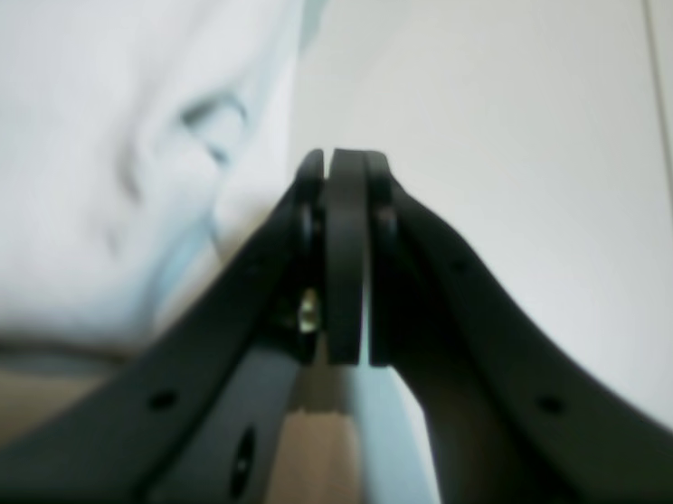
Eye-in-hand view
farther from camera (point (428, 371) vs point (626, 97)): Point (626, 97)
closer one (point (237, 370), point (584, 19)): Point (237, 370)
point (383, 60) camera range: 0.159 metres
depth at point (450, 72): 0.159 metres
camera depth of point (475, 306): 0.072 metres
